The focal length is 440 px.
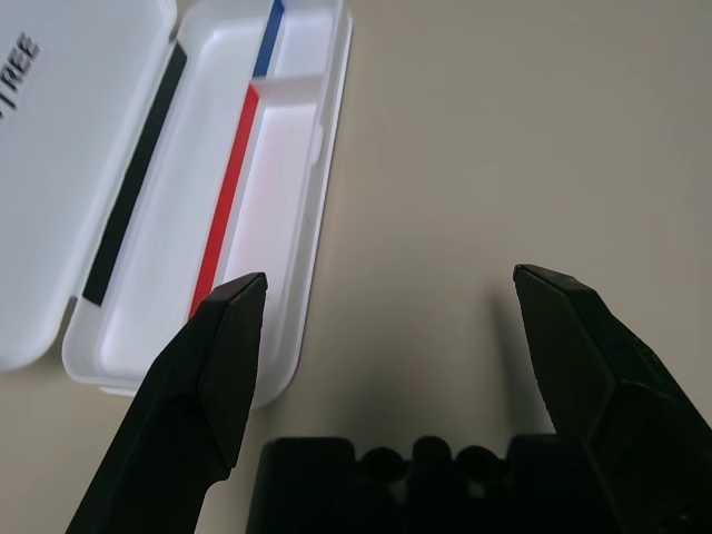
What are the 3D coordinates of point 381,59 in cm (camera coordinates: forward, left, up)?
(19.5, -1.1, 9.3)

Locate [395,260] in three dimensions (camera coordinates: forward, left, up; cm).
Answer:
(15.4, -1.4, 0.3)

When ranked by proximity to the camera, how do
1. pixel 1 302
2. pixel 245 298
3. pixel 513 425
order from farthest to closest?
pixel 1 302 > pixel 513 425 > pixel 245 298

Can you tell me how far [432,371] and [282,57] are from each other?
0.164 m

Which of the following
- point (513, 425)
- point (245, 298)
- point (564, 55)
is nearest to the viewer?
point (245, 298)

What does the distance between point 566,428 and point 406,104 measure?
138mm

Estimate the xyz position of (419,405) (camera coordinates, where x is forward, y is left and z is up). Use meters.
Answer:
(0.135, -0.019, -0.042)

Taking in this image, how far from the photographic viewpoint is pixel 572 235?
14.9 centimetres

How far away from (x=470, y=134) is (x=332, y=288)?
8.0 centimetres

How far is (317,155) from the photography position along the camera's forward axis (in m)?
0.167

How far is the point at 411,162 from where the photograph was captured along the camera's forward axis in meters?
0.169

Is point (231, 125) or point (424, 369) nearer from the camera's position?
point (424, 369)

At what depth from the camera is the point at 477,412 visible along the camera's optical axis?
13.0cm

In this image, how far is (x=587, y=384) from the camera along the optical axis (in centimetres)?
8.3

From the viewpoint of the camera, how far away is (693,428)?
0.065m

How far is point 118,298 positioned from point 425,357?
0.401ft

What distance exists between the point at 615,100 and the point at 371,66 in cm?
10.0

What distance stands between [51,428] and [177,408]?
11.8 centimetres

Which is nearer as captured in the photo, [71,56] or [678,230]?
[678,230]

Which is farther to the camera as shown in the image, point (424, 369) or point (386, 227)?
point (386, 227)

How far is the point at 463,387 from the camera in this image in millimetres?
134

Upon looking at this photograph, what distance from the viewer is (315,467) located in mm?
62

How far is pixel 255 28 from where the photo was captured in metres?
0.219
